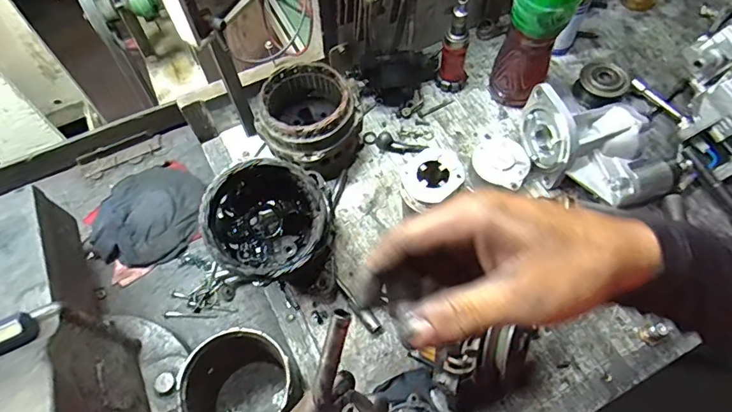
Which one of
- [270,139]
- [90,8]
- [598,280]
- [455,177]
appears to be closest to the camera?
[598,280]

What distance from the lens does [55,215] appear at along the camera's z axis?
56.8 centimetres

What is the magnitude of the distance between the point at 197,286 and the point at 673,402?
1.098m

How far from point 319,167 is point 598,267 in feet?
1.416

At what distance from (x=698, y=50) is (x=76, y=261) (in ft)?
2.854

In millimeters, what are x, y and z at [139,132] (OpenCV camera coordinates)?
(-362, -118, 729)

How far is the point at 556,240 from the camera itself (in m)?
0.218

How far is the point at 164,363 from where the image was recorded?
0.539 m

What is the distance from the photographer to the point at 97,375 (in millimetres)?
435

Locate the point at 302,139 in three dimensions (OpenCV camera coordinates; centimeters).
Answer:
(-8.0, -8.4, 57.2)

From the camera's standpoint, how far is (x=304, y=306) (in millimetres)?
581

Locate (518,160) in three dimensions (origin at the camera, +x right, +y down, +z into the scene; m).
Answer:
(0.211, -0.063, 0.633)

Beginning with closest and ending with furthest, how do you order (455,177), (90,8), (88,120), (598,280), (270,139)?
(598,280)
(455,177)
(270,139)
(90,8)
(88,120)

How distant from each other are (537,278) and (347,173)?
0.484 metres

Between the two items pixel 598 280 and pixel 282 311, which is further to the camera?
pixel 282 311

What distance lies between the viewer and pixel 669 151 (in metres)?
0.687

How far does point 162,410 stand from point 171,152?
0.413 m

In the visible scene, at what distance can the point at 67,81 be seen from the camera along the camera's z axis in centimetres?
104.9

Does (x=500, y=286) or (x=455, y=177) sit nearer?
(x=500, y=286)

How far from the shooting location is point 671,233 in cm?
23.4

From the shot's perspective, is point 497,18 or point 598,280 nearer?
point 598,280

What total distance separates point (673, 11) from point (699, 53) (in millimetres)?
277

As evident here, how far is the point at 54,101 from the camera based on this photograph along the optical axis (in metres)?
1.078
